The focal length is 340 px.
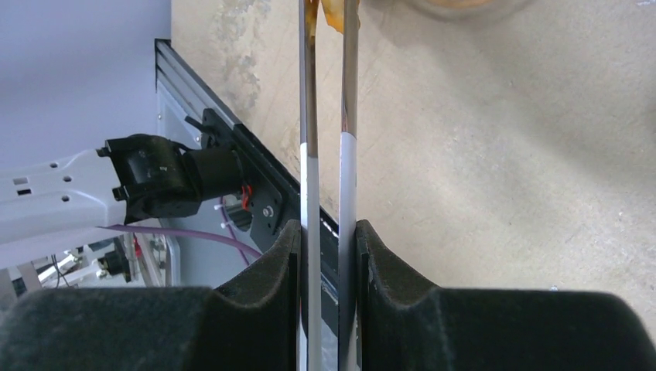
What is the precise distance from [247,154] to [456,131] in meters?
0.262

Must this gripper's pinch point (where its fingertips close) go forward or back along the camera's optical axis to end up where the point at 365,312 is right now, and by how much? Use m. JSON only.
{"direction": "back", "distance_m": 0.051}

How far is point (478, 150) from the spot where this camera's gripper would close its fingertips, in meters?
0.119

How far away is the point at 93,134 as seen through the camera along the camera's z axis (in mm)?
581

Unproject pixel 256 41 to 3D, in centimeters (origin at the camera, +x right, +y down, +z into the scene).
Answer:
(-8.3, -15.9, 35.6)

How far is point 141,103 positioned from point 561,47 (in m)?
0.643

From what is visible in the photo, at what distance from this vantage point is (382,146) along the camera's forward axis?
0.267m

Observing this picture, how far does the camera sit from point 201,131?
451mm

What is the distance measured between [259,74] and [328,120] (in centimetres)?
11.7

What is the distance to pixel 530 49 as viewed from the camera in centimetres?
17.7

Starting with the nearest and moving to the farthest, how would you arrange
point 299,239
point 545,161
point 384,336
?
point 384,336, point 299,239, point 545,161

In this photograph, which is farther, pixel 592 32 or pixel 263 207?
pixel 263 207

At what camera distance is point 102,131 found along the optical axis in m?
0.588

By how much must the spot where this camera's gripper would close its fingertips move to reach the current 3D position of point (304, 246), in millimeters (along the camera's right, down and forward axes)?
(-9, 5, -28)

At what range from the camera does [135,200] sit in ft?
1.027

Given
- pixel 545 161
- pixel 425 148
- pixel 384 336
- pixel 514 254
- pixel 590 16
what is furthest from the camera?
pixel 425 148

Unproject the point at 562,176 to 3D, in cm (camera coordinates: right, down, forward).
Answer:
(12.4, -0.7, 18.1)

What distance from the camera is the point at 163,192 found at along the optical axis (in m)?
0.330

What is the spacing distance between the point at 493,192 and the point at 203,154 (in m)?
0.312

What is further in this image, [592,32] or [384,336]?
[592,32]

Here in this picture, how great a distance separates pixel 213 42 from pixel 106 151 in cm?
19.6

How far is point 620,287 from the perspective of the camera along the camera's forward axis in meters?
0.173

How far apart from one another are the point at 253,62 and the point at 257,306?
365 millimetres

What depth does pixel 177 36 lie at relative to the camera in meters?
0.499

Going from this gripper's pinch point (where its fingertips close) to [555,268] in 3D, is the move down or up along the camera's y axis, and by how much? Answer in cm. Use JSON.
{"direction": "down", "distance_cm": 3.0}

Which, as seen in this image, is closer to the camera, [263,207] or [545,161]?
[545,161]

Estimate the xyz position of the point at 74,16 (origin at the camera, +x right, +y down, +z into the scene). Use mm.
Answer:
(-365, -244, 463)
